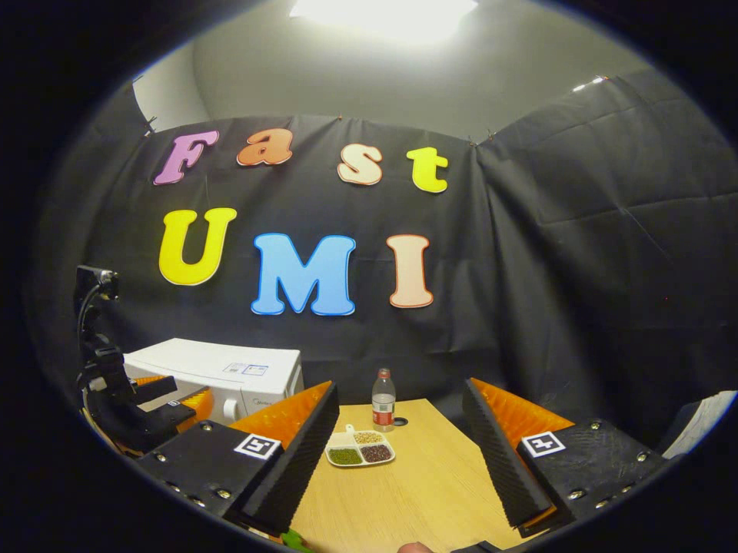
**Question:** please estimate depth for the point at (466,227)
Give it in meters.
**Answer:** 0.925 m

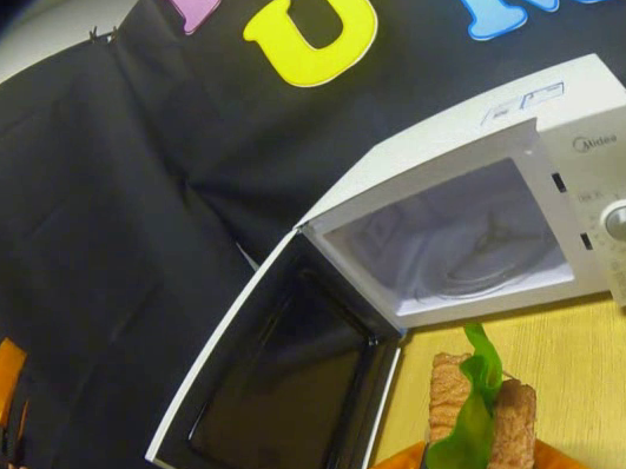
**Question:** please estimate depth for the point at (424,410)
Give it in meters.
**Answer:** 0.384 m

